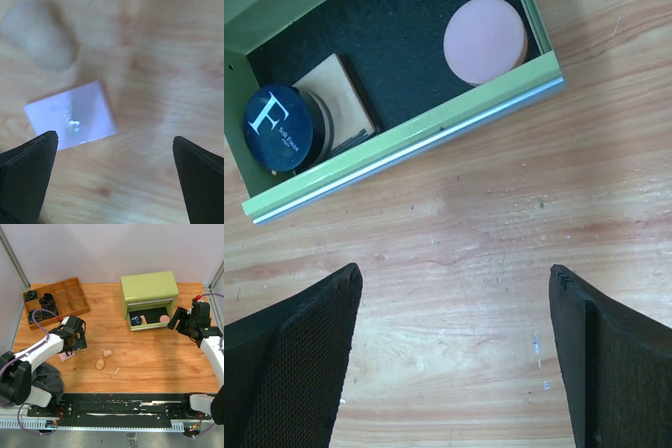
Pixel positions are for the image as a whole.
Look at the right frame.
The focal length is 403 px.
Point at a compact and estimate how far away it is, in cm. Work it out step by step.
Location: (278, 127)
Edge pixels: (244, 128), (330, 128)
Apparent size = 330 - 244 = 86 px
Physical size ≈ 6.7 cm
Distance = focal length × physical size / apparent size = 403 × 6.7 / 86 = 31.4 cm
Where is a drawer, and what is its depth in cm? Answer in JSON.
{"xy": [398, 149], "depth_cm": 25.3}
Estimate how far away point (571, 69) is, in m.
0.27
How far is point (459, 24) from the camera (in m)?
0.26
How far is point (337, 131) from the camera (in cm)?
31.0
